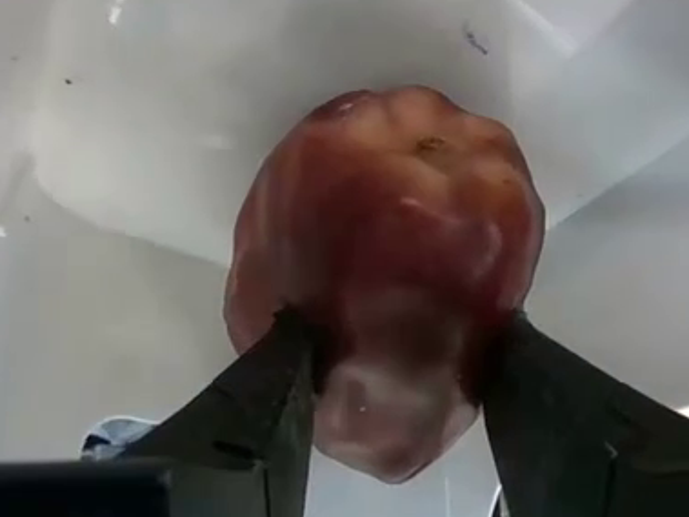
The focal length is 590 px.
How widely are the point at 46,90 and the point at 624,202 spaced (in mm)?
134

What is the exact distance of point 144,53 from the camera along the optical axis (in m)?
0.116

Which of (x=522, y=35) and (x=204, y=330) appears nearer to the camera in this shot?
(x=522, y=35)

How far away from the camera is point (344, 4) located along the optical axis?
0.354 feet

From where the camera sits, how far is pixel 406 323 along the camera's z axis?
0.087 metres

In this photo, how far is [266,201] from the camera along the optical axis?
0.318 feet

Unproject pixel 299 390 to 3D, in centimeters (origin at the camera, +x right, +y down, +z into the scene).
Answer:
(-0.6, 1.7, 7.8)

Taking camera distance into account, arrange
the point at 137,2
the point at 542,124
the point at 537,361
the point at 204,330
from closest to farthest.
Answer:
the point at 537,361 < the point at 137,2 < the point at 542,124 < the point at 204,330

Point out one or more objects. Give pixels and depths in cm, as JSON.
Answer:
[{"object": "dark-red fruit", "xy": [386, 226], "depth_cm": 8.3}]

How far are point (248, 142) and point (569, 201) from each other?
8.0 cm

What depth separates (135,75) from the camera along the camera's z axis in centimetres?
12.1

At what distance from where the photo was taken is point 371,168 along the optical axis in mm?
86

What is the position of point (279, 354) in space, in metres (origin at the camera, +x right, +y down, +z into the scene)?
(-0.009, 0.014, 0.085)

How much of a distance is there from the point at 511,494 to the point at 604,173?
0.273ft

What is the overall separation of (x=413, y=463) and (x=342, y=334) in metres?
0.030

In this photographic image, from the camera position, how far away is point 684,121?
12.6cm

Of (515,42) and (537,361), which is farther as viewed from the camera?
(515,42)

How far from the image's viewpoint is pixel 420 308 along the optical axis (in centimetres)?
8.6
